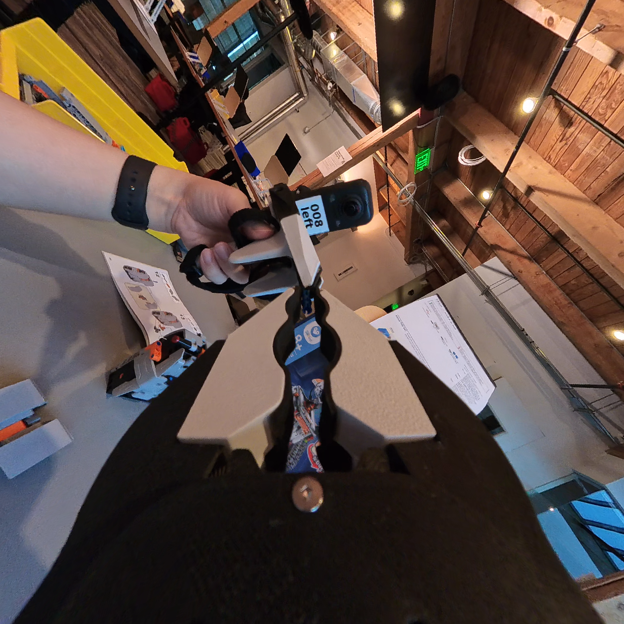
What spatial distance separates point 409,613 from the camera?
3.8cm

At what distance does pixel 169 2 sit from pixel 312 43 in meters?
2.365

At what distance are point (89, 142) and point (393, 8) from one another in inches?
133.94

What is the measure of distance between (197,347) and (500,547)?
0.975 feet

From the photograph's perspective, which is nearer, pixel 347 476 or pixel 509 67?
pixel 347 476

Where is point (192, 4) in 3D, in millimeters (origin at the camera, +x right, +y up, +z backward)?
(-2089, 5395, -4591)

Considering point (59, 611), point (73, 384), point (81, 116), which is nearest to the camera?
point (59, 611)

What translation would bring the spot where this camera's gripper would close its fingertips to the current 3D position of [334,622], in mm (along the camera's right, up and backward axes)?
(5, -57, 116)

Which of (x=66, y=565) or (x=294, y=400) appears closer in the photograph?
(x=66, y=565)

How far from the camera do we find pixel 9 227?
11.43 inches

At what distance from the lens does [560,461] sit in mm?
3589

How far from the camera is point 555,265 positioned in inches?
133.27

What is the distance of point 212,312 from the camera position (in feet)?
1.949

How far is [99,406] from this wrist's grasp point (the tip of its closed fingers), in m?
0.281

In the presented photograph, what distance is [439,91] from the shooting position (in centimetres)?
290.0

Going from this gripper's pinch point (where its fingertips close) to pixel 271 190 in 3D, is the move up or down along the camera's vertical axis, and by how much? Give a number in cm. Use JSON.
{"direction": "up", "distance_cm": 8.4}

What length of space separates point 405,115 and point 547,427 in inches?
182.95

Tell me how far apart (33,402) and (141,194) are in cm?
19.6

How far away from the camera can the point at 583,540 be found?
11.273ft

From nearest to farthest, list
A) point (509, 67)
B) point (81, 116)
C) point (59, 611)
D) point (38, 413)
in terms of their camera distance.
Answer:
point (59, 611)
point (38, 413)
point (81, 116)
point (509, 67)

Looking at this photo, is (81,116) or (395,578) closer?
(395,578)

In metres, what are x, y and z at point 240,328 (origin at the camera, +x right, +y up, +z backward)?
(-0.028, -0.006, -0.102)

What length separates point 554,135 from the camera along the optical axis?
2.555 meters

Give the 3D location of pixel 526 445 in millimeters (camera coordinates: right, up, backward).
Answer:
(3069, -1915, -3748)

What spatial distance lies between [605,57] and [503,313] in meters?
3.041

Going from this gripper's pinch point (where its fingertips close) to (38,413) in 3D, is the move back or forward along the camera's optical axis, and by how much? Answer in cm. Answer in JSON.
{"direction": "forward", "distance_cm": 7.8}

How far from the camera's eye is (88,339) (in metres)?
0.305
